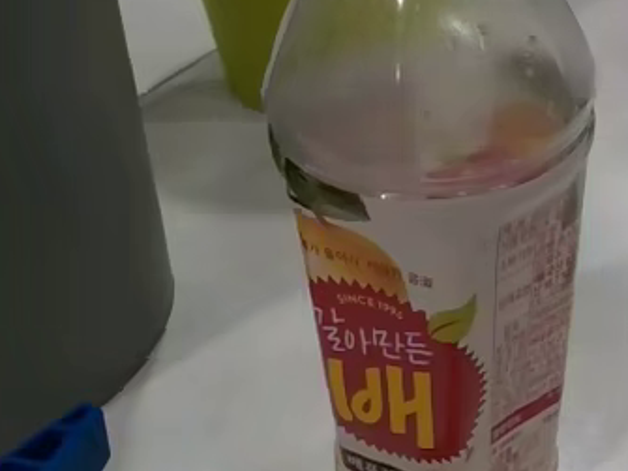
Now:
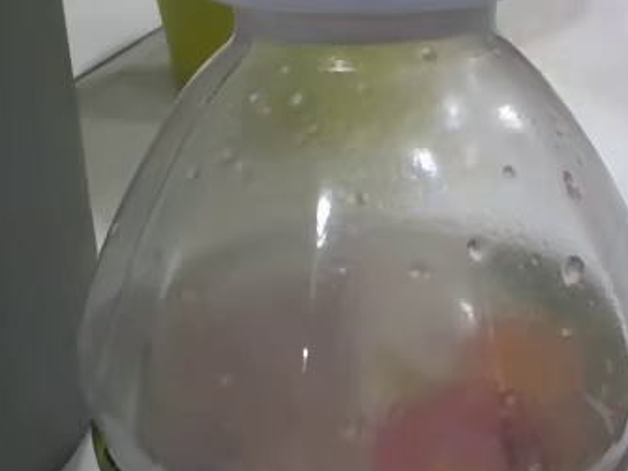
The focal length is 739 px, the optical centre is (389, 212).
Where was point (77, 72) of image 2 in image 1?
[140, 91]
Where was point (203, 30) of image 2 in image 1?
[240, 31]
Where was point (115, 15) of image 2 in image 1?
[173, 45]
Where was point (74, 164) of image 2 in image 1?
[115, 93]
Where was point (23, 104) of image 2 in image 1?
[65, 23]
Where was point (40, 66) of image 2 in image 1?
out of view
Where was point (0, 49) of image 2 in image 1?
out of view
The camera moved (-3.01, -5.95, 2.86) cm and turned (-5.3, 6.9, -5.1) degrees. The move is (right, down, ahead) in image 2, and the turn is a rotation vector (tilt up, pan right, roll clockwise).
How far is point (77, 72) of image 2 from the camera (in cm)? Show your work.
Match in image 1: (140, 91)
Lens distortion: small
With the camera's turn undone = (140, 91) rotated by (5.3, -6.9, 5.1) degrees = (46, -16)
Parallax in y = -16 - 72 = -88 px
Pixels from centre = -16 - 212 = -228 px
Depth = (focal length * move down - pixels from centre * move ahead) / parallax = (739 * (-5.95) - (-228) * 2.86) / (-88) = (-4397.05 - (-652.08)) / (-88) = -3744.97 / (-88) = 42.6 cm
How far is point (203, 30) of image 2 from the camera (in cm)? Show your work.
Match in image 1: (240, 31)
Lens distortion: small
With the camera's turn undone = (240, 31) rotated by (5.3, -6.9, 5.1) degrees = (160, -68)
Parallax in y = -68 - 30 = -98 px
Pixels from centre = -68 - 212 = -280 px
Depth = (focal length * move down - pixels from centre * move ahead) / parallax = (739 * (-5.95) - (-280) * 2.86) / (-98) = (-4397.05 - (-800.8)) / (-98) = -3596.25 / (-98) = 36.7 cm
